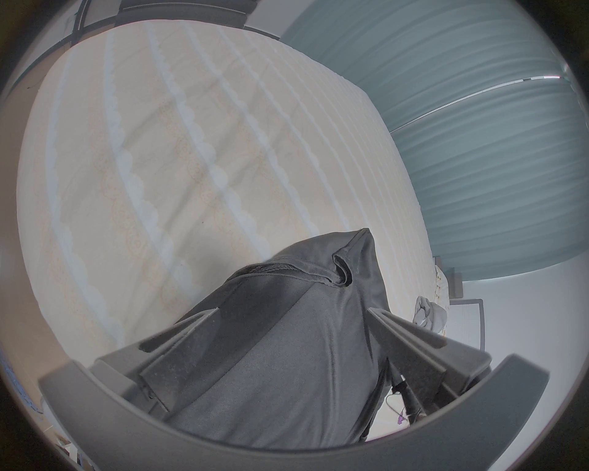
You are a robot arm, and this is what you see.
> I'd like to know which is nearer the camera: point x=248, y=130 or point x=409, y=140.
point x=248, y=130
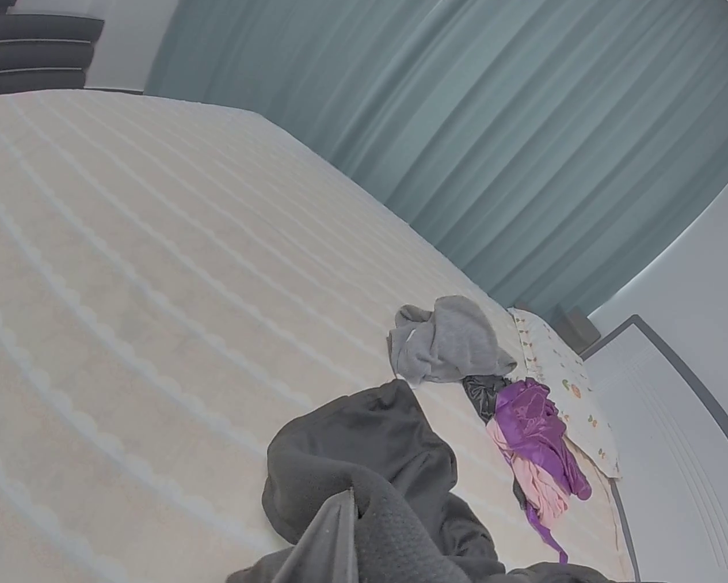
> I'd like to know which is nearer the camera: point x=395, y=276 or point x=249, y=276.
point x=249, y=276
